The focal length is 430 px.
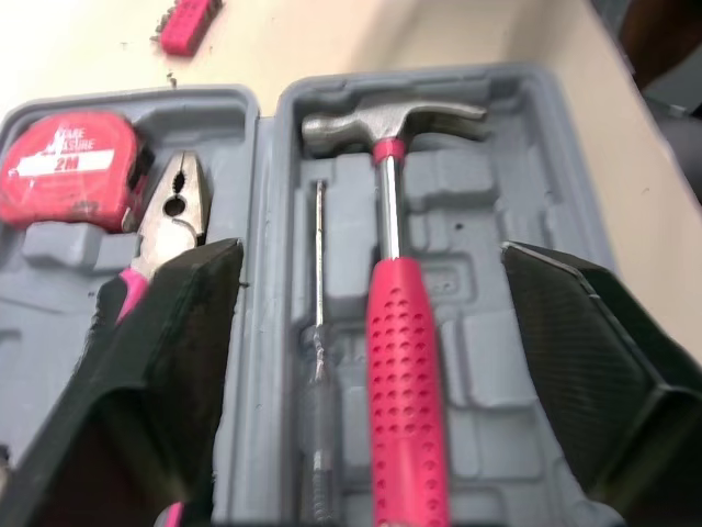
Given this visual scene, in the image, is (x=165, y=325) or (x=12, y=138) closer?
(x=165, y=325)

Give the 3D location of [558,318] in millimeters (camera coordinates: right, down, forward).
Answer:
(36, 10, 74)

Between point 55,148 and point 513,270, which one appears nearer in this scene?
point 513,270

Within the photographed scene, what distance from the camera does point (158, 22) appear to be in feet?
0.89

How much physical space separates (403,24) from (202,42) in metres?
0.12

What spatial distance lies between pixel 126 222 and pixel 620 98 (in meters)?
0.22

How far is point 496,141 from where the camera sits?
18.3 cm

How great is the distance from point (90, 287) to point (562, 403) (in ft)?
0.59

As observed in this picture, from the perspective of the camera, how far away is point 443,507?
0.12 metres

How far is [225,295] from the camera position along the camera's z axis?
83 millimetres

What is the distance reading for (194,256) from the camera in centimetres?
8.2

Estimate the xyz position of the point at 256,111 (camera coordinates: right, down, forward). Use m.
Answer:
(-0.041, -0.064, 0.181)

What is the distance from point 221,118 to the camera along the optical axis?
7.44 inches

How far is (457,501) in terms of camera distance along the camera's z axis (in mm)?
127

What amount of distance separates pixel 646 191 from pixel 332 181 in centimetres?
12.8

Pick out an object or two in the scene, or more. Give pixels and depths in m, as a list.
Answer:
- pink-handled hammer (402, 362): 0.135 m
- thin tester screwdriver (317, 362): 0.148 m

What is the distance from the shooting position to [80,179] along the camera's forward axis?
0.17 metres
